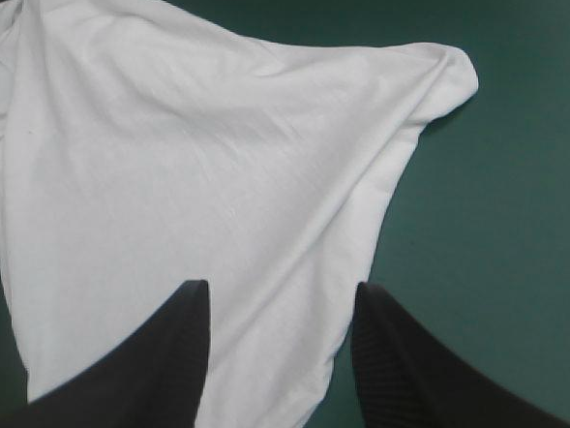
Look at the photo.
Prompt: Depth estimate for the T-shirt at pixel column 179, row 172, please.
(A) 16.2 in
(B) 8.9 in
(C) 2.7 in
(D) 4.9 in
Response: A

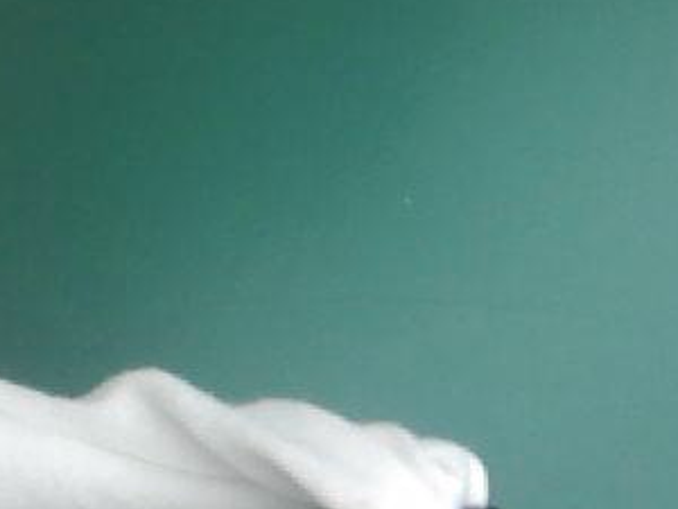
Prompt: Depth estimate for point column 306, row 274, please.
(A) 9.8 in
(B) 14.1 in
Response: A

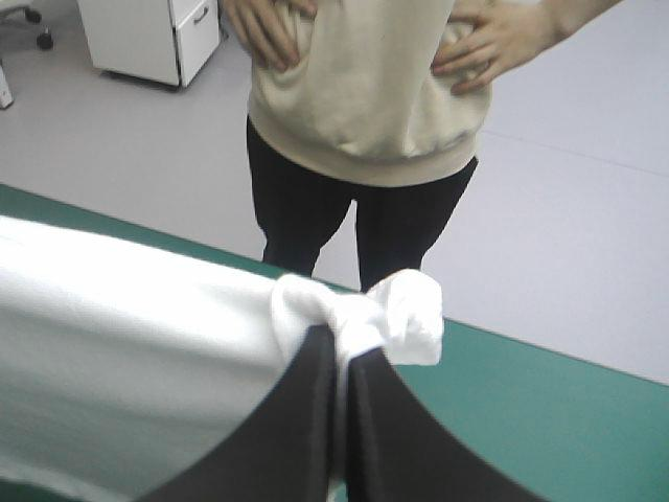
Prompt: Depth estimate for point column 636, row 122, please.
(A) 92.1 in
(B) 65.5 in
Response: A

